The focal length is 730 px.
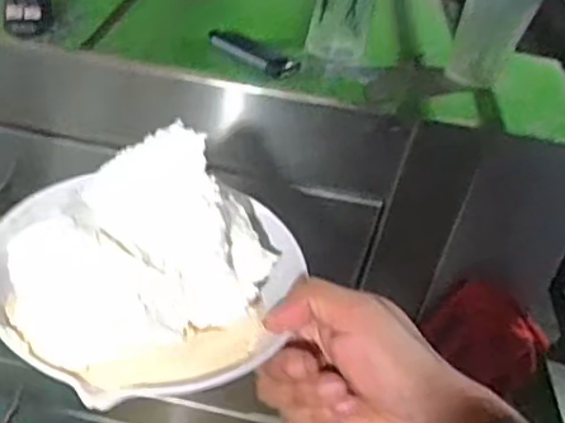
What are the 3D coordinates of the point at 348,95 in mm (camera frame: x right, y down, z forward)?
(71, -131, 859)

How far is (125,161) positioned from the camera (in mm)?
406

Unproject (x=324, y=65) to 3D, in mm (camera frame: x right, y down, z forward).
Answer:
(44, -170, 874)

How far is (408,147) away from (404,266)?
140mm

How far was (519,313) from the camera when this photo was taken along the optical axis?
0.915 metres

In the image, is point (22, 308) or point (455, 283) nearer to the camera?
point (22, 308)

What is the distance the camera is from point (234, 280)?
411 mm

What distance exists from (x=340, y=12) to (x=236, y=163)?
225mm

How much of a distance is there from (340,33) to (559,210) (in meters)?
0.324

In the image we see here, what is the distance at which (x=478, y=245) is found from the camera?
0.903 metres

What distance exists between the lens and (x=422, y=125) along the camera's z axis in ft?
2.711

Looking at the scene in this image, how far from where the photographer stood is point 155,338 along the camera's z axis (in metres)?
0.379

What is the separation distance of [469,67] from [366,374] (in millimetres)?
600

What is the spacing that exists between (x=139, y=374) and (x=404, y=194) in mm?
539

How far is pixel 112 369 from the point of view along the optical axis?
1.219ft

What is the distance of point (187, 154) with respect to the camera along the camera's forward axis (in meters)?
0.406

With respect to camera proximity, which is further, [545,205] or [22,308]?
[545,205]

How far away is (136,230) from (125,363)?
0.071m

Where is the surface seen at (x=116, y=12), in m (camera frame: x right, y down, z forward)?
(-0.216, -0.256, 0.925)

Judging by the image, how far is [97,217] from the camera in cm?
37.6
